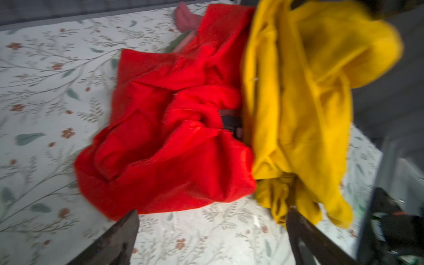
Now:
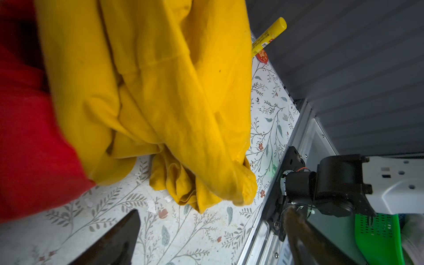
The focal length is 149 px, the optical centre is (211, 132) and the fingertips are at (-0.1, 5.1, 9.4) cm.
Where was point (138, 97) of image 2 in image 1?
[289, 151]
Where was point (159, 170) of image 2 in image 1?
[266, 192]
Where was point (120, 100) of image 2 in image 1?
[274, 149]
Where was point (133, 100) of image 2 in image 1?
[283, 151]
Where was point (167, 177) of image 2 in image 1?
[274, 197]
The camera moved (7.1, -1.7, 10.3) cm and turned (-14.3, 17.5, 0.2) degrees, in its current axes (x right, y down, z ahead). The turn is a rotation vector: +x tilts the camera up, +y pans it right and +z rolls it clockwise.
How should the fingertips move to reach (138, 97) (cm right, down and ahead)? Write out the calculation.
Same point in image 1: (289, 151)
Lens distortion: small
With the camera's turn undone = (289, 151) rotated by (14.3, -17.5, -0.2) degrees = (237, 113)
Disparity in x = 237 - 138 = 99 px
Pixels from centre = 237 - 211 = 26 px
Depth = (focal length × move right - pixels from centre × move ahead) / disparity = (149 × 7.1 - 26 × 10.3) / 99 = (1057.9 - 267.8) / 99 = 790.1 / 99 = 8.0 cm
Right of the camera = (x - centre x) × depth / focal length = (138 - 211) × 8.0 / 149 = -3.9 cm
Down from the camera = (y - centre y) × depth / focal length = (97 - 132) × 8.0 / 149 = -1.9 cm
From the fingertips = (right, down, depth) - fingertips = (-3.9, -1.9, 8.0) - (-0.1, 5.1, 9.4) = (-3.8, -7.0, -1.4) cm
Is that point where the fingertips would close? no
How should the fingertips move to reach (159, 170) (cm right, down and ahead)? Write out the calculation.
Same point in image 1: (266, 192)
Lens distortion: small
With the camera's turn undone = (266, 192) rotated by (14.3, -17.5, -0.2) degrees = (216, 149)
Disparity in x = 216 - 159 = 57 px
Pixels from centre = 216 - 211 = 5 px
Depth = (focal length × move right - pixels from centre × move ahead) / disparity = (149 × 7.1 - 5 × 10.3) / 57 = (1057.9 - 51.5) / 57 = 1006.4 / 57 = 17.7 cm
Right of the camera ≈ -6.2 cm
Down from the camera ≈ 4.3 cm
From the fingertips = (right, down, depth) - fingertips = (-6.2, 4.3, 17.7) - (-0.1, 5.1, 9.4) = (-6.1, -0.8, 8.3) cm
Is that point where the fingertips would close? no
